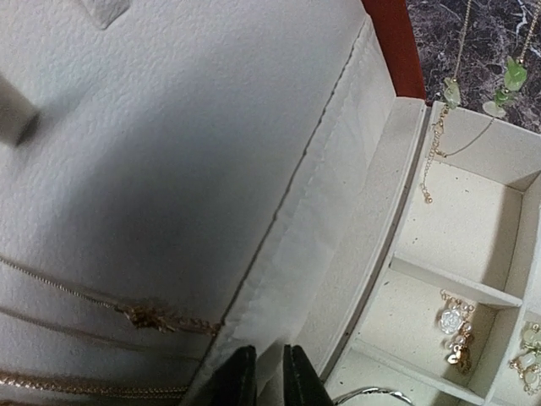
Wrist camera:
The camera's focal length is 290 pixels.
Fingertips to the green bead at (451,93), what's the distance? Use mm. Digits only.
243
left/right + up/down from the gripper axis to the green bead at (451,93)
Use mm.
right 158, up 92
